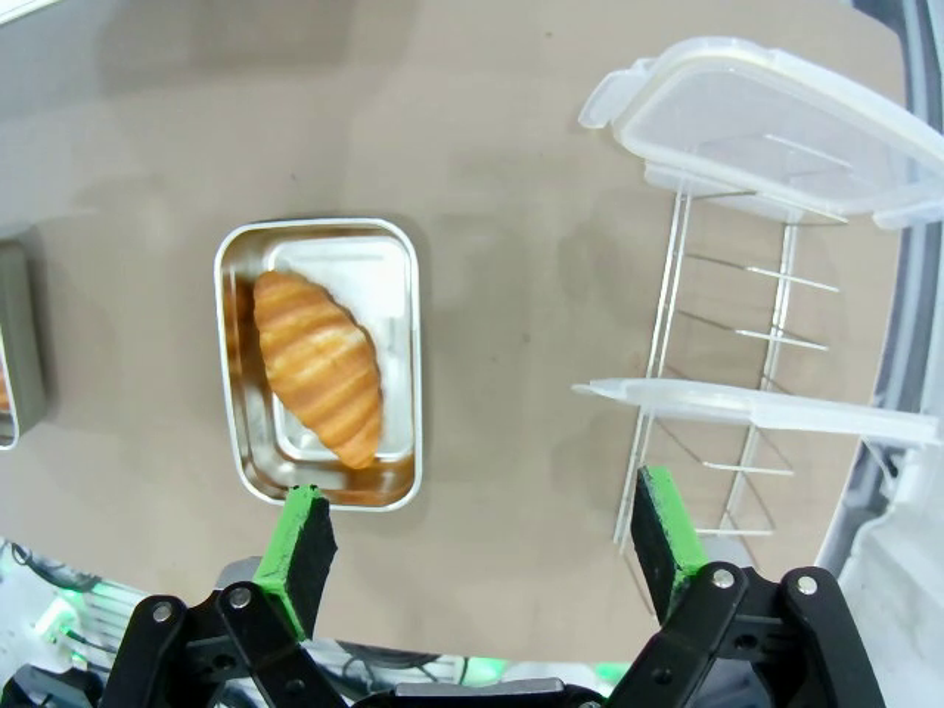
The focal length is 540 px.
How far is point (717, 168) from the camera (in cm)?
30.0
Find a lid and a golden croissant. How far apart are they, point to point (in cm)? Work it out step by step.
Lid: at (726, 114), depth ≈ 22.3 cm
Golden croissant: at (319, 357), depth ≈ 32.7 cm
Gap across the image ≈ 24.9 cm
Depth gap = 32.7 − 22.3 = 10.4 cm
Distance = √(gap across the image² + depth gap²) = √(24.9² + 10.4²) = 27.0 cm
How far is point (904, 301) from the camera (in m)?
1.145
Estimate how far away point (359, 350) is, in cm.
34.4
